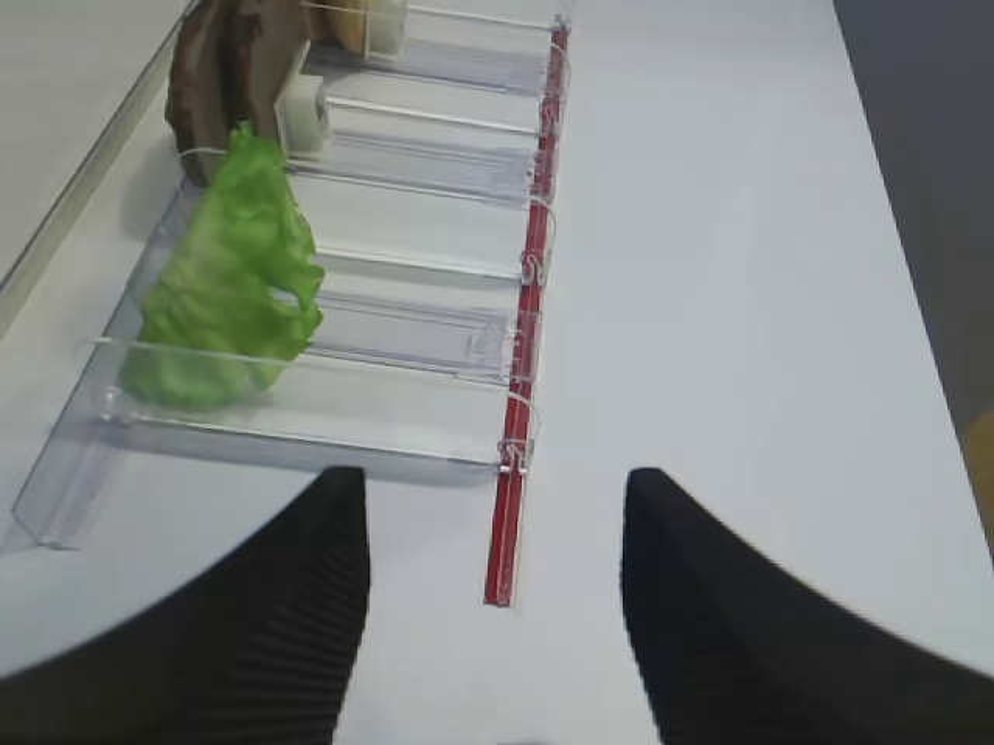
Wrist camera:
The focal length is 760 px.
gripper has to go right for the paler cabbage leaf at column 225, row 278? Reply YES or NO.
NO
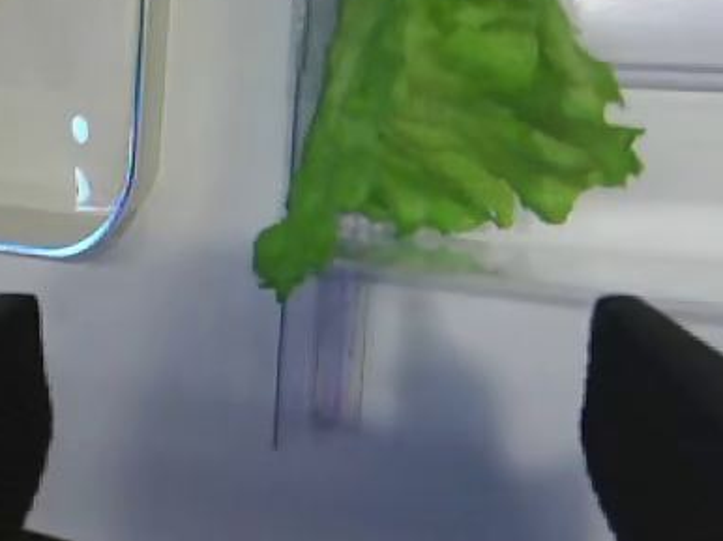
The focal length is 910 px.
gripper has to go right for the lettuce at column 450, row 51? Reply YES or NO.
YES
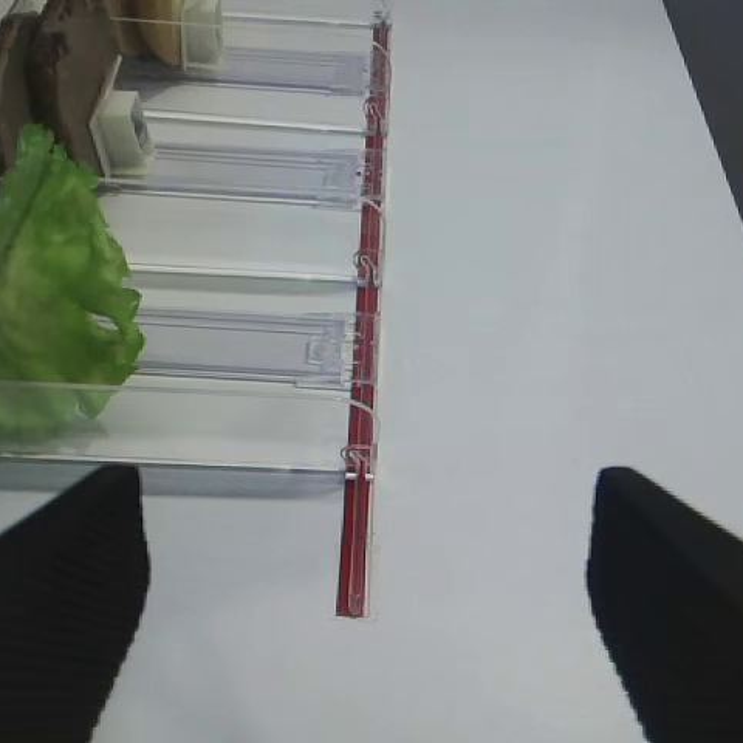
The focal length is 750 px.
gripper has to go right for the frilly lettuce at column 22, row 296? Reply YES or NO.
NO
